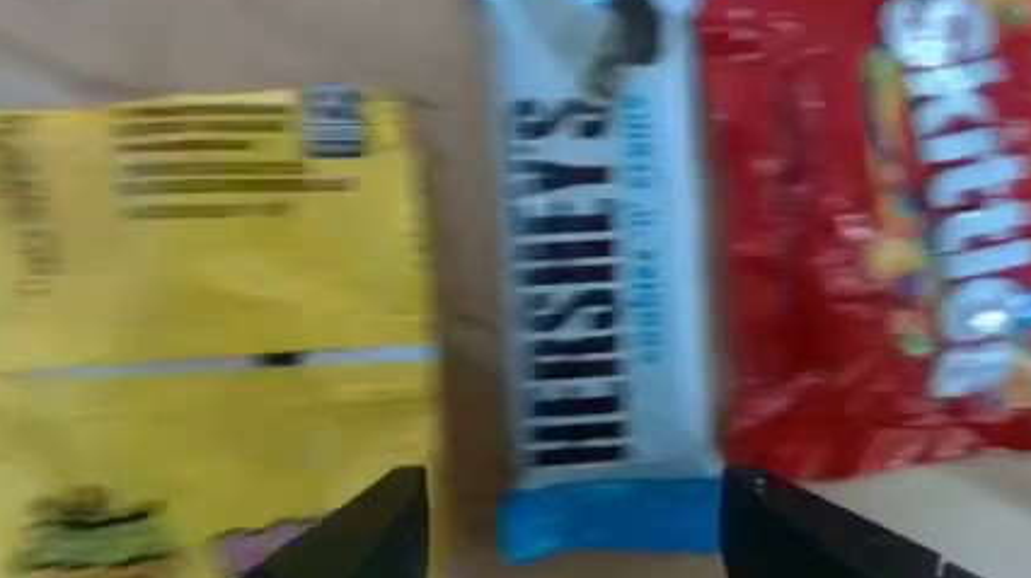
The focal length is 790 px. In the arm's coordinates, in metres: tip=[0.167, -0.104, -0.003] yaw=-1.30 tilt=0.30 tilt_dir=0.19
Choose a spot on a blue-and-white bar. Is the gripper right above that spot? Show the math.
Blue-and-white bar: pixel (594, 291)
Where the gripper would land: (583, 486)
Offset right in the picture ≈ 0.002 m
Offset up in the picture ≈ 0.029 m
Picture right, in the arm's axes = (cos(yaw), sin(yaw)) = (cos(-1.30), sin(-1.30)) = (0.267, -0.964)
Picture up, in the arm's axes = (-sin(yaw), cos(yaw)) = (0.964, 0.267)
Move = offset right × picture right + offset up × picture up = 0.002 × (0.267, -0.964) + 0.029 × (0.964, 0.267) = (0.028, 0.006) m
New position = tip + move = (0.167, -0.104) + (0.028, 0.006) = (0.195, -0.098) m
Distance to move = √(0.028² + 0.006²) = 0.029 m
Lined up (within 0.02 m)? 0.029 ≥ 0.02, so no
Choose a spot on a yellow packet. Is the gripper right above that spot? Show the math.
Yellow packet: pixel (156, 339)
Where the gripper would land: (583, 486)
Offset right in the picture ≈ -0.059 m
Offset up in the picture ≈ 0.022 m
Picture right, in the arm's axes = (cos(yaw), sin(yaw)) = (cos(-1.30), sin(-1.30)) = (0.267, -0.964)
Picture up, in the arm's axes = (-sin(yaw), cos(yaw)) = (0.964, 0.267)
Move = offset right × picture right + offset up × picture up = -0.059 × (0.267, -0.964) + 0.022 × (0.964, 0.267) = (0.005, 0.063) m
New position = tip + move = (0.167, -0.104) + (0.005, 0.063) = (0.172, -0.041) m
Distance to move = √(0.005² + 0.063²) = 0.063 m
Lined up (within 0.02 m)? 0.063 ≥ 0.02, so no
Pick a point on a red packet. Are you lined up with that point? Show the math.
Red packet: pixel (945, 192)
Where the gripper would land: (583, 486)
Offset right in the picture ≈ 0.051 m
Offset up in the picture ≈ 0.043 m
Picture right, in the arm's axes = (cos(yaw), sin(yaw)) = (cos(-1.30), sin(-1.30)) = (0.267, -0.964)
Picture up, in the arm's axes = (-sin(yaw), cos(yaw)) = (0.964, 0.267)
Move = offset right × picture right + offset up × picture up = 0.051 × (0.267, -0.964) + 0.043 × (0.964, 0.267) = (0.055, -0.038) m
New position = tip + move = (0.167, -0.104) + (0.055, -0.038) = (0.222, -0.142) m
Distance to move = √(0.055² + (-0.038)²) = 0.067 m
Lined up (within 0.02 m)? 0.067 ≥ 0.02, so no
